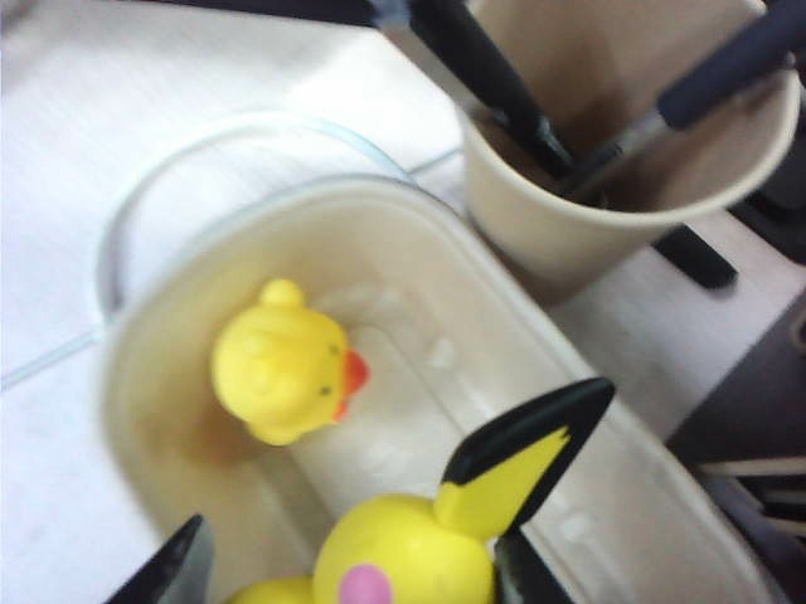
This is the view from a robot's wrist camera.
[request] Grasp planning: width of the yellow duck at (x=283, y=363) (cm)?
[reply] 4.2 centimetres
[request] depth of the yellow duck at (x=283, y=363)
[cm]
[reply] 14.5 centimetres
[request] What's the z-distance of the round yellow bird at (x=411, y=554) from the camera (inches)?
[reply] 3.1 inches
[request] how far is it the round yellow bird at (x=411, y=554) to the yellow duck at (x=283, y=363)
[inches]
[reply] 3.0 inches
